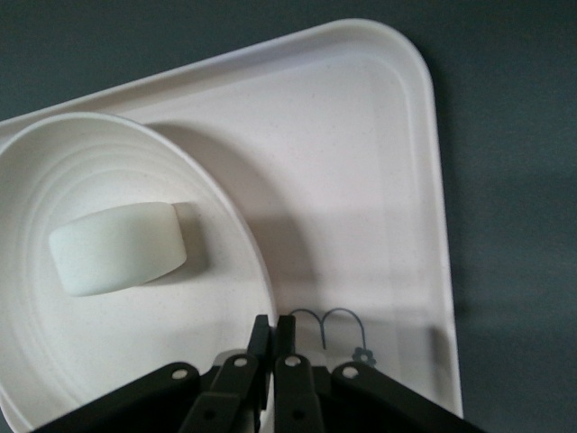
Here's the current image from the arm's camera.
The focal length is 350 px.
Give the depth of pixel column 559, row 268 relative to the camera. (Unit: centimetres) About 13.6 centimetres from the camera.
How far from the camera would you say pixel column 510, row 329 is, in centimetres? Close to 14.4 centimetres.
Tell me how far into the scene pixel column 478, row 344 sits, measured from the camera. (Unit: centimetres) 14.9 centimetres or so.
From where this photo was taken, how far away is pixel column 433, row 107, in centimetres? It's roughly 13.7 centimetres from the lens.
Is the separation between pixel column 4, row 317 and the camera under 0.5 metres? yes
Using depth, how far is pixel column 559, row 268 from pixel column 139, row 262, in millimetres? Just about 172 millimetres.
